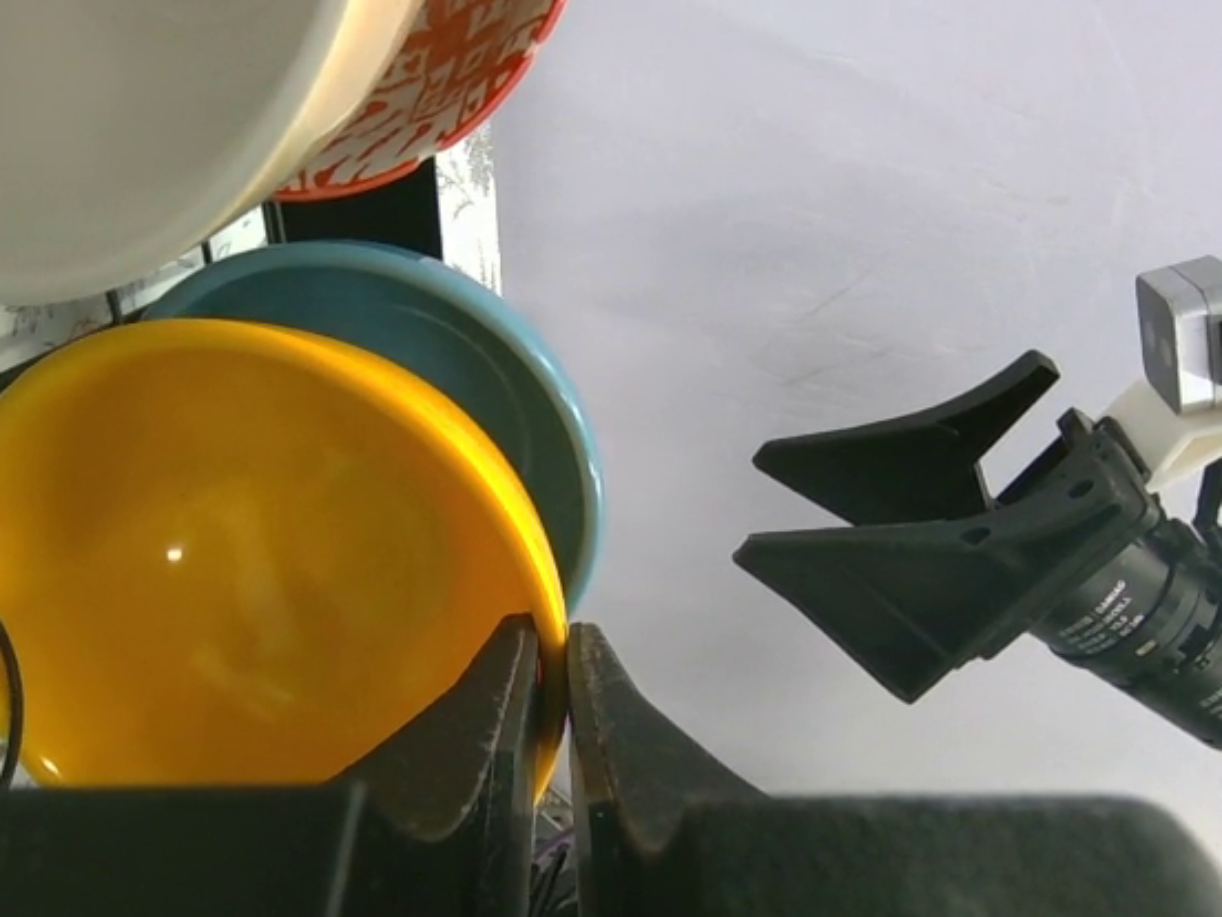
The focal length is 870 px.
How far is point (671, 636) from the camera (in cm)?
68.9
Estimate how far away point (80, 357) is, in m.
0.125
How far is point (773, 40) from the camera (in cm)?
45.7
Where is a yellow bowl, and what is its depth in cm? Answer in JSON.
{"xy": [244, 543], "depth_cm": 16.4}
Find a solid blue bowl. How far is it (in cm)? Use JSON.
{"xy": [386, 300], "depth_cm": 18.8}
